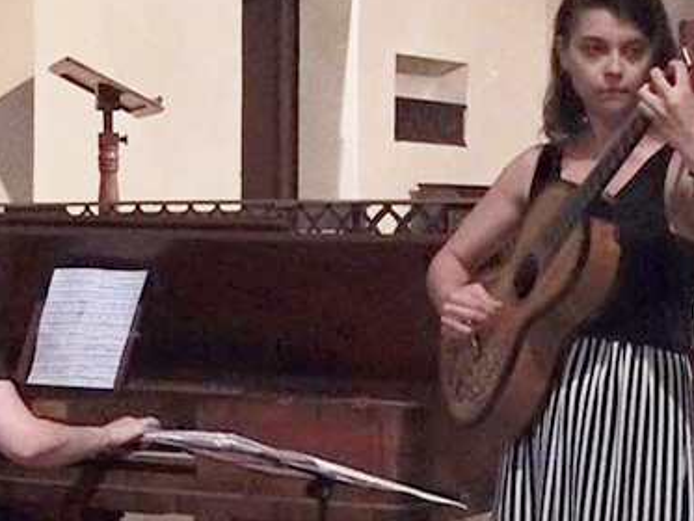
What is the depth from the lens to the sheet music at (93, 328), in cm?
394.9
